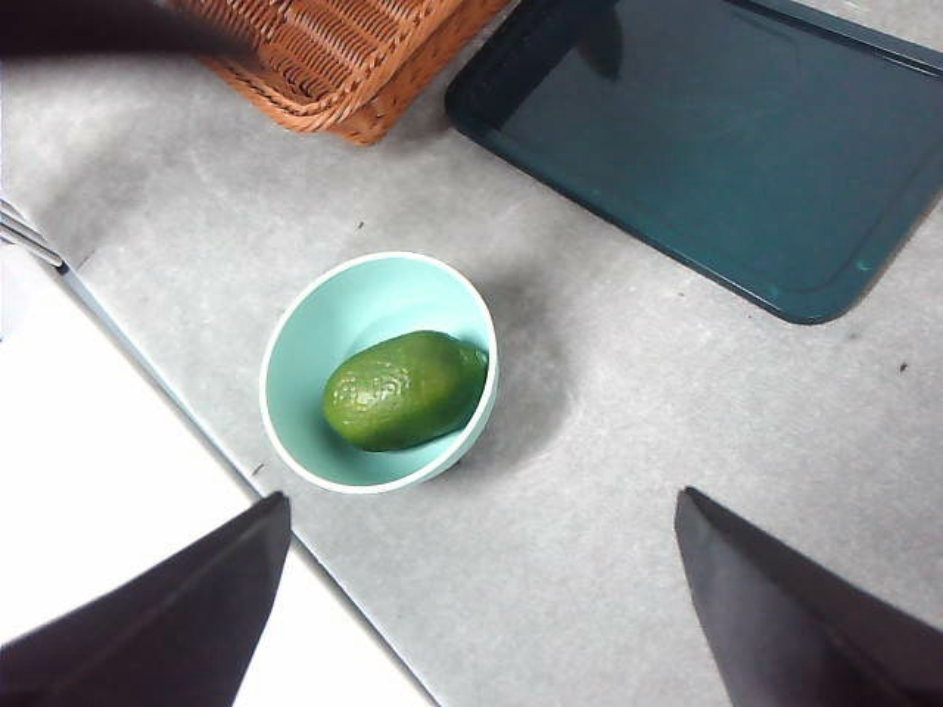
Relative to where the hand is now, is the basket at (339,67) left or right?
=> Left
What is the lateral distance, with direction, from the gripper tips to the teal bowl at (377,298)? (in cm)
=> Left by 5.7 cm
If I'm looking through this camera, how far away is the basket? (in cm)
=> 45.3 cm
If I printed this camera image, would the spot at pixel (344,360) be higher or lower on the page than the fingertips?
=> Higher
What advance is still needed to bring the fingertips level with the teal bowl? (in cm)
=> 23.8 cm
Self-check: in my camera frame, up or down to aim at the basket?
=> Up
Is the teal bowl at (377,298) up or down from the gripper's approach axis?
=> Down
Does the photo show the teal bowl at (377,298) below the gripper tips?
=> No
